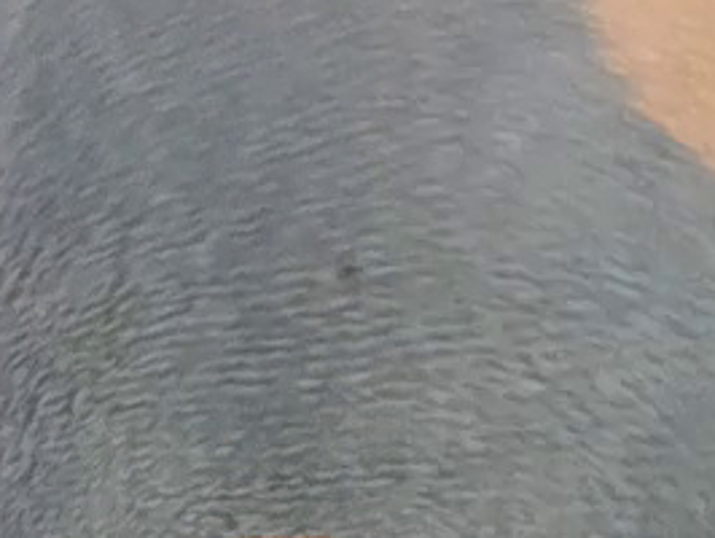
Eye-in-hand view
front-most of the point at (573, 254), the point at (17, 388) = point at (573, 254)
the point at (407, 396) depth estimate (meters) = 0.08
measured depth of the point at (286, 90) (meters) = 0.09
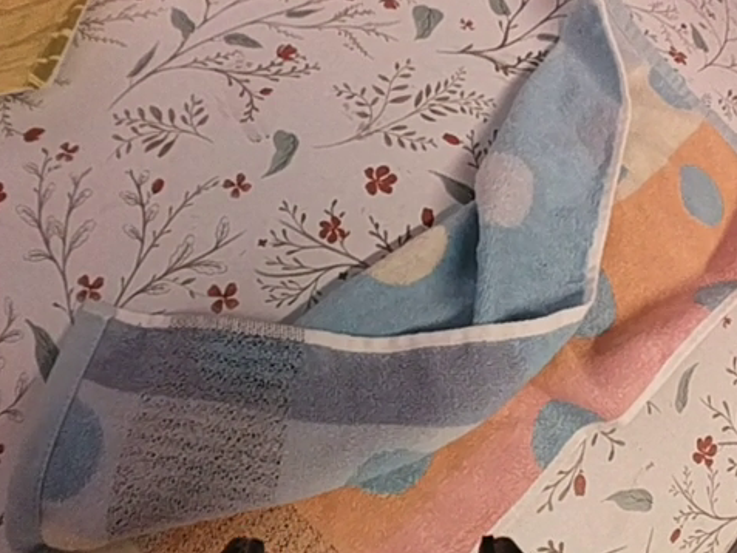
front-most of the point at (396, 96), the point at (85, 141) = point at (85, 141)
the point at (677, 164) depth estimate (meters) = 0.29
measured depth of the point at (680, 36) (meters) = 0.35
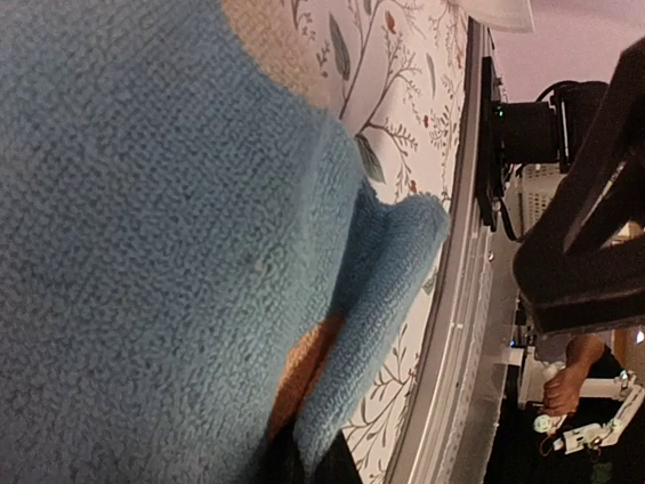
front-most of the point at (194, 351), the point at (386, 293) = point at (194, 351)
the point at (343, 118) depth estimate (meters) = 0.12
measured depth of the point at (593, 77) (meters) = 0.51
